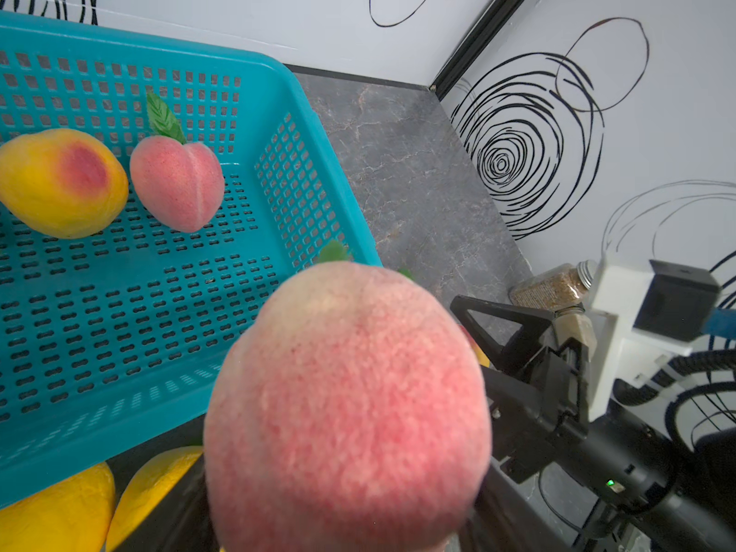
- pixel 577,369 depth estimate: 23 centimetres
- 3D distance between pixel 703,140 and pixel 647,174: 6 centimetres
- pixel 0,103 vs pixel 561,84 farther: pixel 561,84
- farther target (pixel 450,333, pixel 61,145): pixel 61,145
